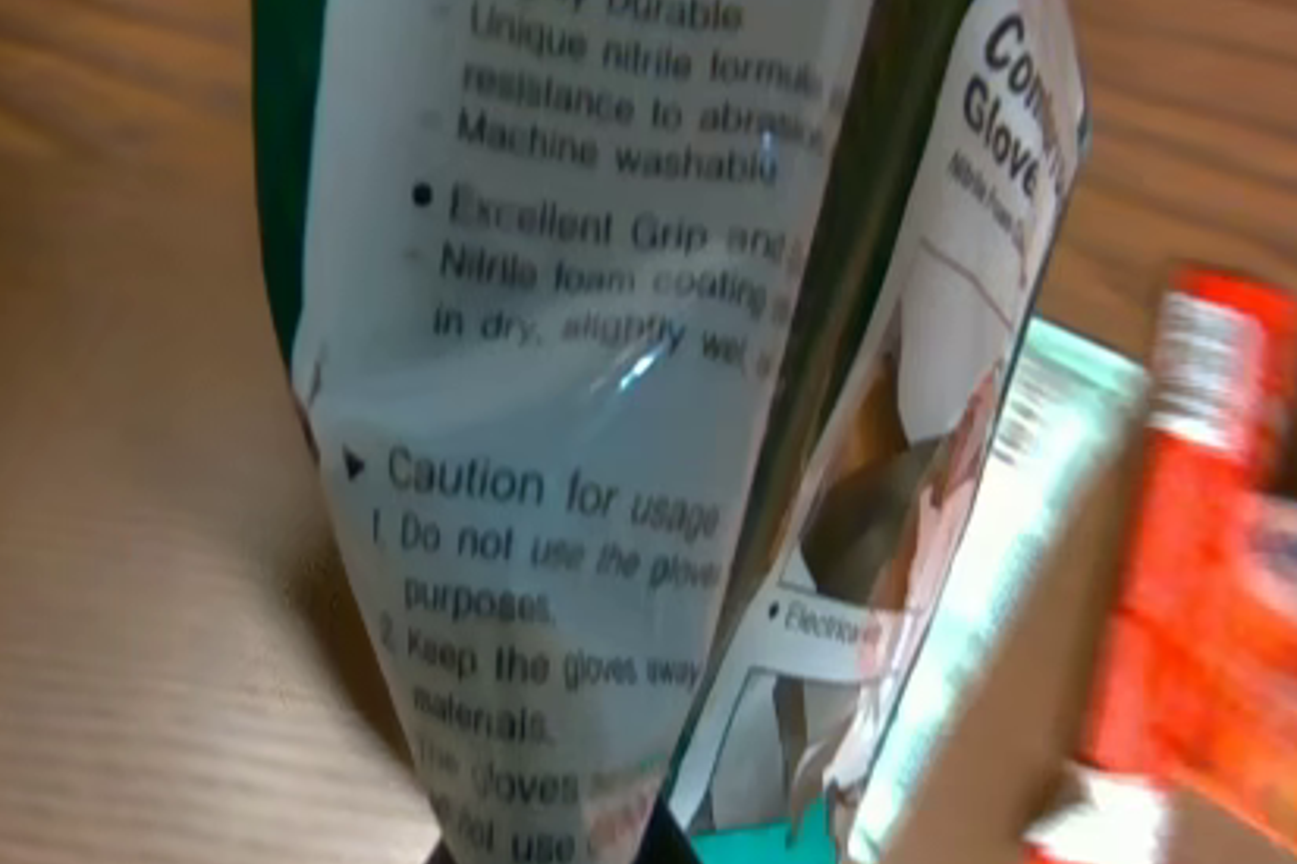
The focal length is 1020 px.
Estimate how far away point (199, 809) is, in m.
0.245
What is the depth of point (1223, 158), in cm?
24.1
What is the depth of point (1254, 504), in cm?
24.5
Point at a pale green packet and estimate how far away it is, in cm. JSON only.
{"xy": [1075, 397], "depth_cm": 24.6}
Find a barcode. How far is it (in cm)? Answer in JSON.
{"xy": [1207, 344], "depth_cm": 24.5}
